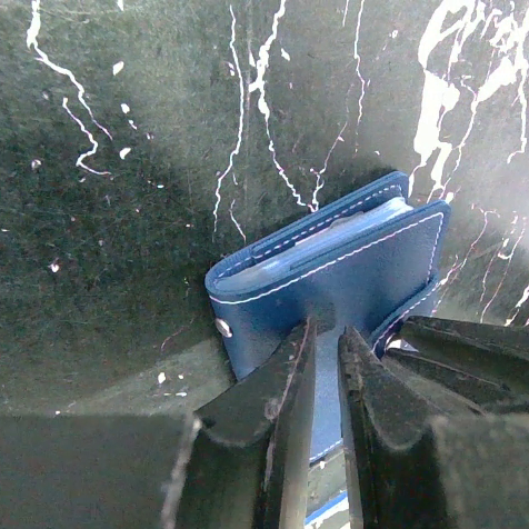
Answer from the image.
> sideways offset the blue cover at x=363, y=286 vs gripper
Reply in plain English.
The off-center distance of the blue cover from the gripper centerline is 0.5 inches to the right.
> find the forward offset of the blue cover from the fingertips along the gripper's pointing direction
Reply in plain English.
The axial distance from the jaws to the blue cover is 0.4 inches.
